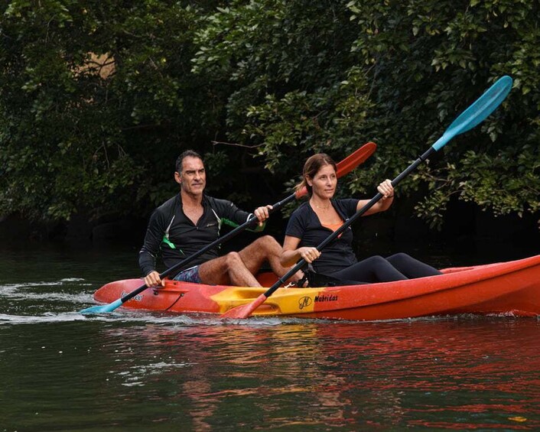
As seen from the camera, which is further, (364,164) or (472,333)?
(364,164)

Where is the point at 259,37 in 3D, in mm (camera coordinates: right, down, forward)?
(-128, -2209, 25672)

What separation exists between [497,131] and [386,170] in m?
2.67

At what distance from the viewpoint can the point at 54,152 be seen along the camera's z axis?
31.4 m

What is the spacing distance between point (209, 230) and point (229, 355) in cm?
461

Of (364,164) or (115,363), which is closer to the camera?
(115,363)

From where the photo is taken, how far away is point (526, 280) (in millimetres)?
13375

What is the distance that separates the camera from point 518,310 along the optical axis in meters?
14.1

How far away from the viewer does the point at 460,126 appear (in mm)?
16609

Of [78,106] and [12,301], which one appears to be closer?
[12,301]

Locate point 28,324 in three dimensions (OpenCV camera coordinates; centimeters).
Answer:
(-182, 82, 1561)

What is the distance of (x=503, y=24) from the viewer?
19.9 meters

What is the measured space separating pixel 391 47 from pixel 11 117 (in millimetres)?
10912

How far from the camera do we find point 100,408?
9.35 m

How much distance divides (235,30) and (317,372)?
15155 millimetres

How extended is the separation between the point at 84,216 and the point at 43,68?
19020 mm

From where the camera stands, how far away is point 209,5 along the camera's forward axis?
31.9 m

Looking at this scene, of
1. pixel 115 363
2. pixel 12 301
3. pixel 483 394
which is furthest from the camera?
pixel 12 301

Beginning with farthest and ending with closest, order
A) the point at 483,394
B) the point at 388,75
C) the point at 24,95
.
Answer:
the point at 24,95 → the point at 388,75 → the point at 483,394

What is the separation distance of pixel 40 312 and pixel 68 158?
554 inches

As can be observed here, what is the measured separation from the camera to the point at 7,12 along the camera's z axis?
27406 mm

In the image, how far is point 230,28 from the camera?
26.0 m

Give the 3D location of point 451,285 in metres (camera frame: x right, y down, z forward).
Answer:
(1.21, 0.46, 13.77)
